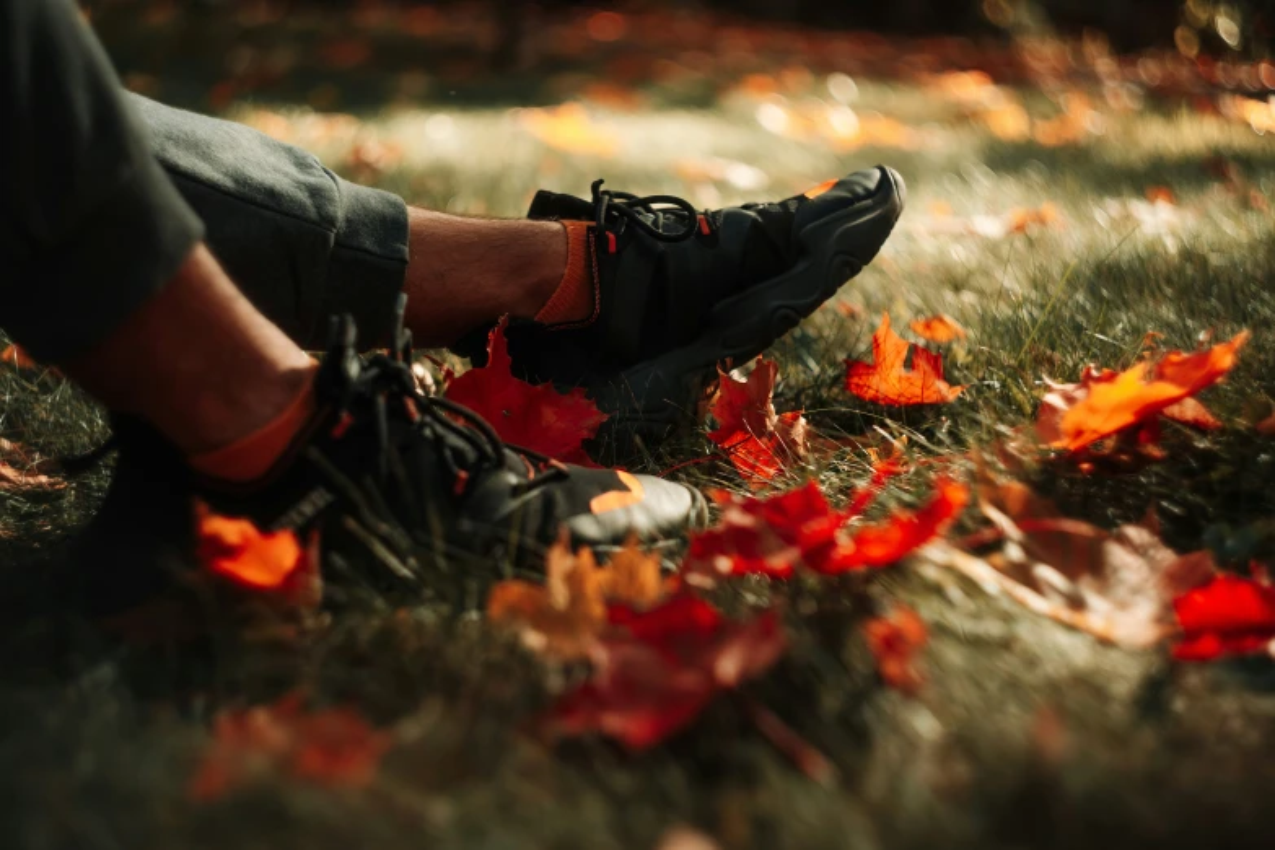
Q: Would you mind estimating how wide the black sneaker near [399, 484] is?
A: 10.3 cm
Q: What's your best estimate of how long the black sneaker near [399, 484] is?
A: 26.3 cm
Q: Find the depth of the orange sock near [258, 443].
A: 77.0 cm
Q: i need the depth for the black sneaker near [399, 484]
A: 78.5 cm
